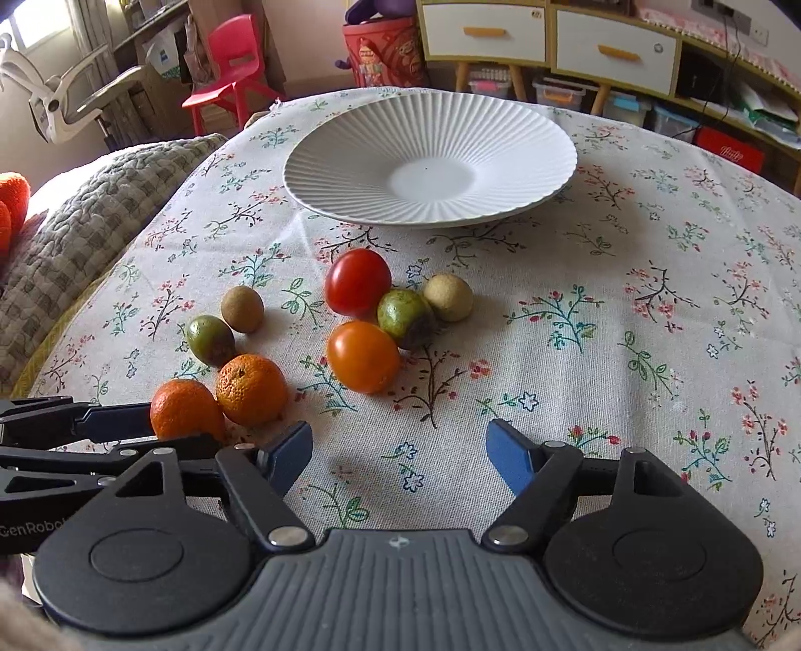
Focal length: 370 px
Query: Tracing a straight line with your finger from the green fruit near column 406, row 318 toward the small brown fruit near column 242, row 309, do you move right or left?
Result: left
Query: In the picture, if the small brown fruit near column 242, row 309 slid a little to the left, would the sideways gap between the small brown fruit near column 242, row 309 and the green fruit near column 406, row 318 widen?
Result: yes
